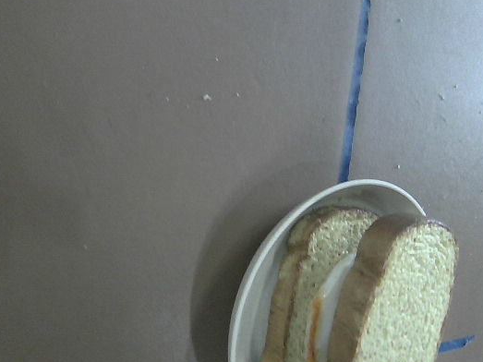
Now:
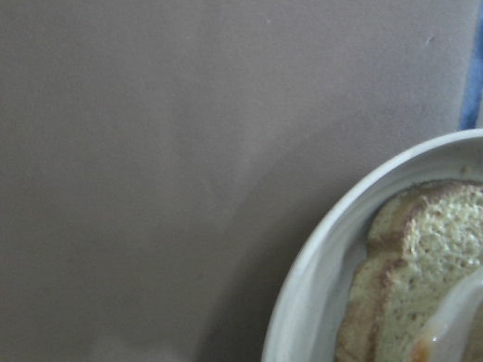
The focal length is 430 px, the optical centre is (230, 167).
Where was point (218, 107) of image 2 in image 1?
[201, 176]
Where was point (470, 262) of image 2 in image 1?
[343, 252]
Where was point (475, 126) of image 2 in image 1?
[347, 168]
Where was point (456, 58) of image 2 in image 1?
[336, 129]
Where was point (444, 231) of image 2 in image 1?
[329, 237]
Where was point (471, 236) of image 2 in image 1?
[343, 238]
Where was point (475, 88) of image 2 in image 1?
[346, 145]
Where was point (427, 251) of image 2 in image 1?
[320, 249]
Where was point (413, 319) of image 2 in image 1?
[313, 286]
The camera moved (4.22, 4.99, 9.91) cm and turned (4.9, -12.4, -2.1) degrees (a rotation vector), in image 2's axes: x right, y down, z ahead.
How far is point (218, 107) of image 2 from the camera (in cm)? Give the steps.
Match in image 1: (201, 176)
Lens distortion: small
With the camera's turn undone = (201, 176) rotated by (-4.9, 12.4, 2.1) degrees = (294, 214)
Shift in y = 214 - 107 = 107 px
Pixels from centre = 214 - 167 = 47 px
Depth = (focal length * move down - pixels from centre * move ahead) / shift = (430 * 4.99 - 47 * 9.91) / 107 = (2145.7 - 465.77) / 107 = 1679.93 / 107 = 15.7 cm
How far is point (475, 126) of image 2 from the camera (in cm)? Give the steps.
Match in image 1: (347, 168)
Lens distortion: small
With the camera's turn undone = (347, 168) rotated by (-4.9, 12.4, 2.1) degrees = (455, 213)
Shift in y = 213 - 126 = 87 px
Pixels from centre = 213 - 167 = 46 px
Depth = (focal length * move down - pixels from centre * move ahead) / shift = (430 * 4.99 - 46 * 9.91) / 87 = (2145.7 - 455.86) / 87 = 1689.84 / 87 = 19.4 cm
